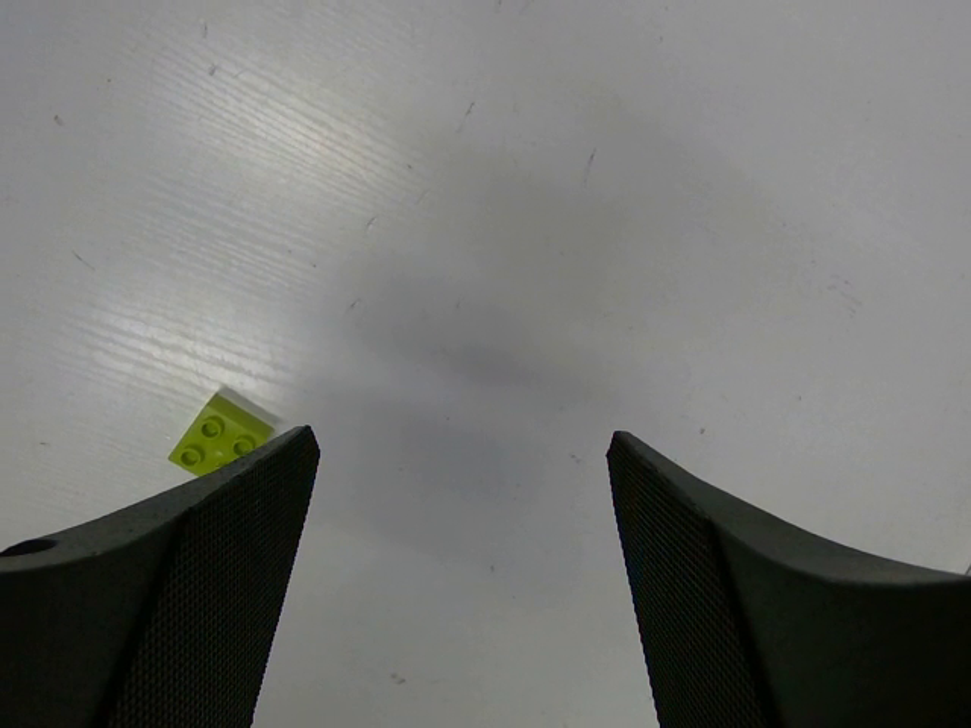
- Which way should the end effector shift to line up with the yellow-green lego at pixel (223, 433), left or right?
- left
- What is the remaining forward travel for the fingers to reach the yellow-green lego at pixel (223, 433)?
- 6.4 cm
